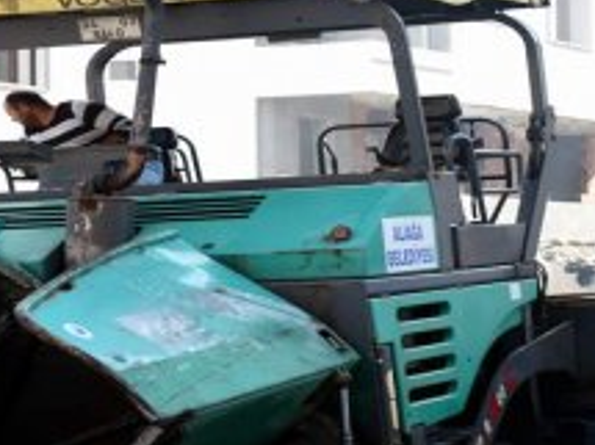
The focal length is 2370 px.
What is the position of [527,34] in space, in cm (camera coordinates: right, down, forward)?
(106, -87, 1090)

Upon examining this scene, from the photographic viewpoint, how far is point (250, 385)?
8.37m

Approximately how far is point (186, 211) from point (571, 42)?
29.4 m

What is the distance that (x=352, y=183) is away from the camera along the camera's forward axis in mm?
9808

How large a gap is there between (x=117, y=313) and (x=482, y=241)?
2802mm

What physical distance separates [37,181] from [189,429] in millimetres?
2860

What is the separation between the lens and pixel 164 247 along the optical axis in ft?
29.3

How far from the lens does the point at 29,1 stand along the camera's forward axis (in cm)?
1025

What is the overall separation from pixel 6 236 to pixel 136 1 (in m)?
1.24

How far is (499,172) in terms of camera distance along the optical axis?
1087 cm

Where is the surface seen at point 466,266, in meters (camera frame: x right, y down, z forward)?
(0.73, 0.19, 10.27)

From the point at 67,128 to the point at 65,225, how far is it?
0.95 m

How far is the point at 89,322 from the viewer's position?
26.0 feet

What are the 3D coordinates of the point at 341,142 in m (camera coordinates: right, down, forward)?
(0.22, -0.39, 11.52)

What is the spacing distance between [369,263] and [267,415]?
93 centimetres

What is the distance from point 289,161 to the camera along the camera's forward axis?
1365 inches

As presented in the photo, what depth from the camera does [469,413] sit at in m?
10.4

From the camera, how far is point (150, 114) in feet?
31.4
